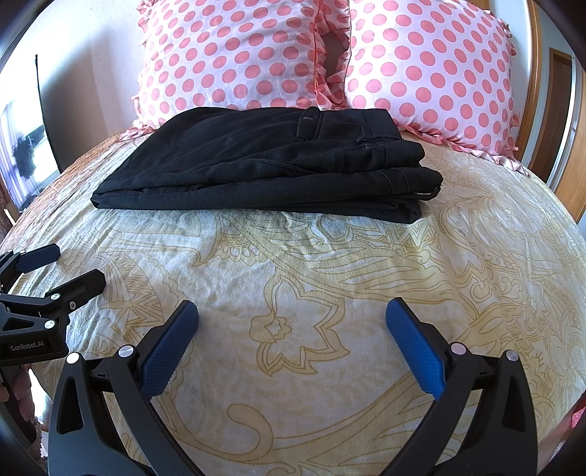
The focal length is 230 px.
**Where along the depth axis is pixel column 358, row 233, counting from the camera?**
15.4 centimetres.

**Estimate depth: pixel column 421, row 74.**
25.7 centimetres.

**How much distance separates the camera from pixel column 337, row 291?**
12.1 centimetres.

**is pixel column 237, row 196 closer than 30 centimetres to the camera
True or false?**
True.

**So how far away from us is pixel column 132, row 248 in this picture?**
14.5 centimetres.

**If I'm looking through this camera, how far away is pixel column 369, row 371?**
8.8 centimetres.

